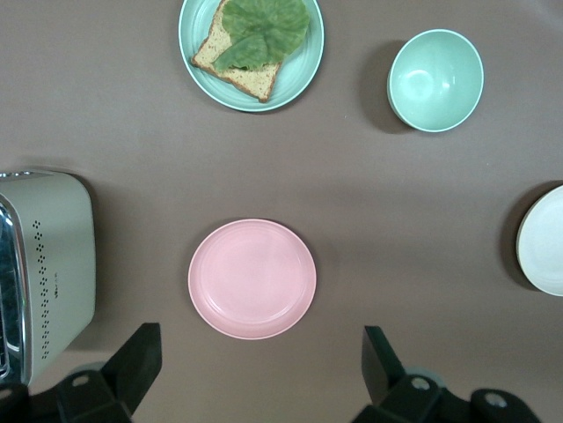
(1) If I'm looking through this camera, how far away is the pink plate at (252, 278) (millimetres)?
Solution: Approximately 554 mm.
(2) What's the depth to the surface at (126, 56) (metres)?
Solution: Approximately 0.479 m.
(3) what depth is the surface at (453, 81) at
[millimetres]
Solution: Approximately 498 mm.
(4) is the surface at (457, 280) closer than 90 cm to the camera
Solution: Yep.
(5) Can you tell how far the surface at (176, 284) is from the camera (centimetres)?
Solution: Approximately 54.9 cm.
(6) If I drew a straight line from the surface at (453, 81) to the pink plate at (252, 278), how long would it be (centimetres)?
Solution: Approximately 42.8 cm.
